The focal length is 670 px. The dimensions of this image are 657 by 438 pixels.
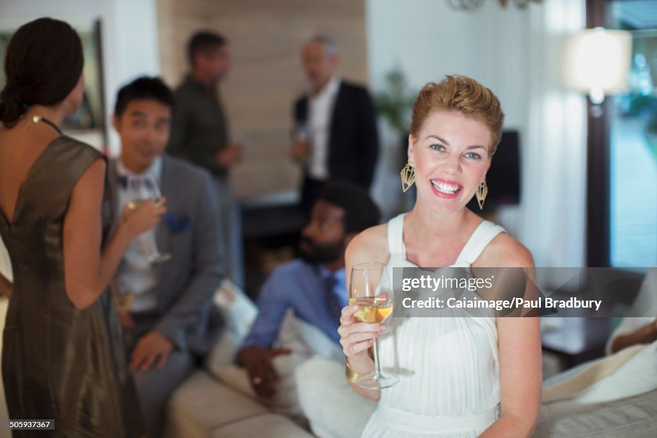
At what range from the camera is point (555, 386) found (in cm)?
176

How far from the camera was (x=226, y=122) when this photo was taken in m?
3.86

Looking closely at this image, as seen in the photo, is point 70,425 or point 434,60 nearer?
point 70,425

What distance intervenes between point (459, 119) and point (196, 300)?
1.32 m

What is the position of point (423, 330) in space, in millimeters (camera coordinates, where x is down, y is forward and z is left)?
(221, 1327, -189)

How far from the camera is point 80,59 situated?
146cm

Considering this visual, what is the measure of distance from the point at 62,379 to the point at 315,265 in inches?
39.0

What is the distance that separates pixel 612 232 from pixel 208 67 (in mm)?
2791

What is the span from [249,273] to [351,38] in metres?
1.81

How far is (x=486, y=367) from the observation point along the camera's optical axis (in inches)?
51.1

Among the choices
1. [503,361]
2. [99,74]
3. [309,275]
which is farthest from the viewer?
[99,74]

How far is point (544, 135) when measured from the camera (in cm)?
463

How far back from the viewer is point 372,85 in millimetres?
4965

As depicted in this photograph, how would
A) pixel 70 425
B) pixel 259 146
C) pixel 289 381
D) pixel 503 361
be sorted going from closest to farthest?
pixel 503 361 → pixel 70 425 → pixel 289 381 → pixel 259 146

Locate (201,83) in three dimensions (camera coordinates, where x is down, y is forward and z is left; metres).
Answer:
(-0.74, 3.65, 0.70)

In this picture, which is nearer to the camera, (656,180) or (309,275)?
(309,275)

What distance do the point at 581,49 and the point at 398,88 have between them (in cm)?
130

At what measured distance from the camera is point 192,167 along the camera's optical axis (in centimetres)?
231

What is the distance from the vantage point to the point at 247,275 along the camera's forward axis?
446 cm

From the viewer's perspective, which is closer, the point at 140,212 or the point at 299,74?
the point at 140,212

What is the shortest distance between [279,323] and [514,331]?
1152 mm

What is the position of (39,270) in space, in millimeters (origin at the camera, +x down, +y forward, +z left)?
(112, 1451, 627)

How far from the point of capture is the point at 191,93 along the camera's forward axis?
359 centimetres
